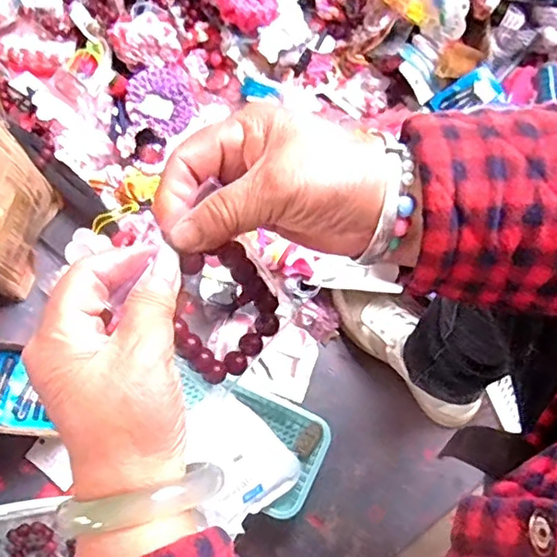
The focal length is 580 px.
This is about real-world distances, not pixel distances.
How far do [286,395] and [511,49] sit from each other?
1.976 ft

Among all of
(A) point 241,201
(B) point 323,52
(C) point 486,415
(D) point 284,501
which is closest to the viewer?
(A) point 241,201

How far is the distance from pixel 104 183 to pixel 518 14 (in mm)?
620

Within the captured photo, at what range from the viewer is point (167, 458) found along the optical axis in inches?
9.28

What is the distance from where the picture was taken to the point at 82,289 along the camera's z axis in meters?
0.246

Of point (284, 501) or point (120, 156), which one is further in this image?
point (120, 156)

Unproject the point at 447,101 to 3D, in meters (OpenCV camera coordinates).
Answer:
(0.245, -0.255, 0.873)

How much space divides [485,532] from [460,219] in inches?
5.32

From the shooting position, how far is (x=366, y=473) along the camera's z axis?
0.738 m

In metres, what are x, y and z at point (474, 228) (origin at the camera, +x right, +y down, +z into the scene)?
(0.086, -0.021, 0.262)

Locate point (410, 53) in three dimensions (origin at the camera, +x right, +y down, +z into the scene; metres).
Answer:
(0.188, -0.321, 0.867)

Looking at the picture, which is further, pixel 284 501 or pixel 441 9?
pixel 441 9

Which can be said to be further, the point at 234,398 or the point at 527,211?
the point at 234,398

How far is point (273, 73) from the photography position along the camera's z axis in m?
0.878

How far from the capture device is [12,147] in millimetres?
638

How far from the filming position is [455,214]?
0.851 feet

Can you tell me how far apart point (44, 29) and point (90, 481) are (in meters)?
0.846

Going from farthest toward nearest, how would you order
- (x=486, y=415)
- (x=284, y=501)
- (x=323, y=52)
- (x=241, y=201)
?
1. (x=323, y=52)
2. (x=486, y=415)
3. (x=284, y=501)
4. (x=241, y=201)

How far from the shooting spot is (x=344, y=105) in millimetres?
889

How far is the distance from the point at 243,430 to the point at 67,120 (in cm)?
49.8

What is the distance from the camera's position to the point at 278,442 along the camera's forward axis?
725mm

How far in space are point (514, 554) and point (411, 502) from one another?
0.532m

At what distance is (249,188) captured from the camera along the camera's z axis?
257mm
